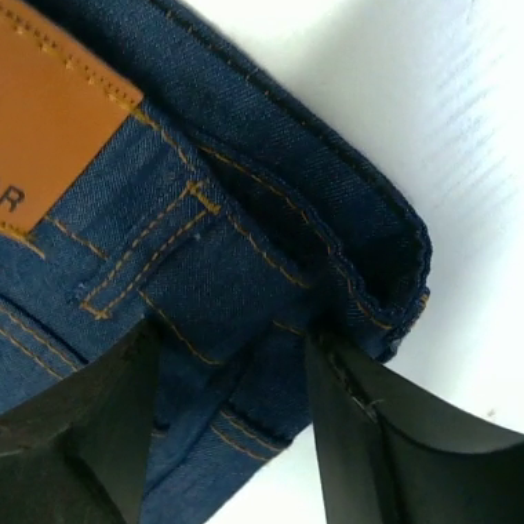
Q1. Give the distance from the end effector fingertips to the denim. In cm, please. No need to be exact.
A1. Looks like 4cm.

